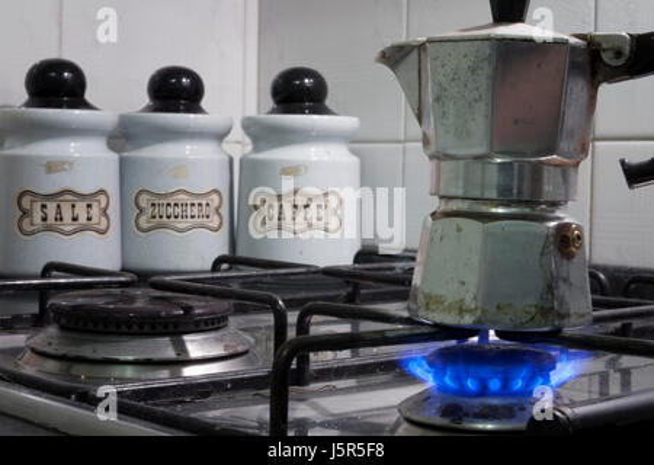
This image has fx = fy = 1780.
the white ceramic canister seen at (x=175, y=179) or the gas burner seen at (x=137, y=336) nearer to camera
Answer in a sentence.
Of the white ceramic canister seen at (x=175, y=179) and the gas burner seen at (x=137, y=336), the lower depth value goes to the gas burner.

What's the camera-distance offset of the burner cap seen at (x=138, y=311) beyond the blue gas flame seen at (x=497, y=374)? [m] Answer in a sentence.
Relative to the camera, the burner cap seen at (x=138, y=311) is deeper than the blue gas flame seen at (x=497, y=374) by 0.130 meters.

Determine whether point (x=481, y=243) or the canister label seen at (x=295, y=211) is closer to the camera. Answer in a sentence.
Of point (x=481, y=243) and the canister label seen at (x=295, y=211), the lower depth value goes to point (x=481, y=243).

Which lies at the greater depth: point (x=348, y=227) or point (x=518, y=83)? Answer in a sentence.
Of the pair point (x=348, y=227) and point (x=518, y=83), the one farther out is point (x=348, y=227).

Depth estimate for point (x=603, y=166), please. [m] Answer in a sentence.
Point (x=603, y=166) sits 1.226 meters from the camera.

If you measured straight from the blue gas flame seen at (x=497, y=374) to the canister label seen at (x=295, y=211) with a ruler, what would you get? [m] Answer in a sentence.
The actual distance between the blue gas flame seen at (x=497, y=374) and the canister label seen at (x=295, y=211) is close to 0.441 meters.

